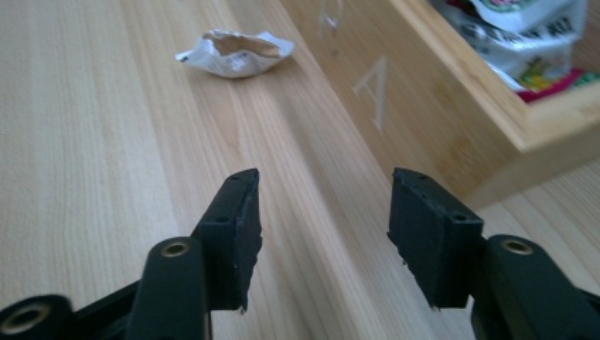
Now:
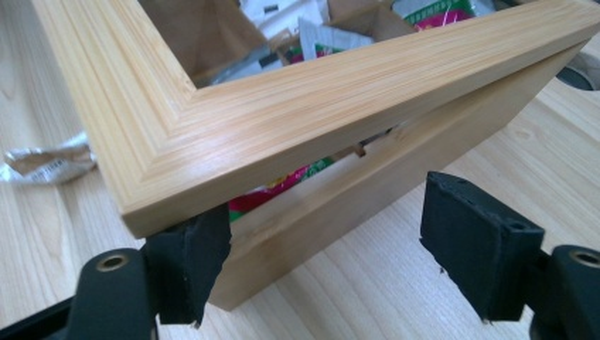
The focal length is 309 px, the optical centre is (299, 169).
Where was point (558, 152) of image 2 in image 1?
out of view
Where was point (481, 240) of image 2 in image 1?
on the gripper
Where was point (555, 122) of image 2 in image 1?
out of view
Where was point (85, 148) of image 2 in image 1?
[272, 43]
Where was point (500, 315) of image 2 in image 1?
on the gripper
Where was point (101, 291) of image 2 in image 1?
on the gripper
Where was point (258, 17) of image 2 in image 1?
out of view
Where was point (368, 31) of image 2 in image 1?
out of view
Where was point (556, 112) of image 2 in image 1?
out of view
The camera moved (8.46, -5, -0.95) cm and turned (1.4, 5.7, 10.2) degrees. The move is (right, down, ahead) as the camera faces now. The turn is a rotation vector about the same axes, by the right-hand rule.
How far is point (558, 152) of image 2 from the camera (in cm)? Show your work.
Same point in image 1: out of view, so can't triangulate
Depth by eye ≈ 21.5 cm
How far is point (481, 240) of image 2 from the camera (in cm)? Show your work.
Same point in image 1: it moves with the camera, so can't triangulate
Depth by eye ≈ 7.2 cm
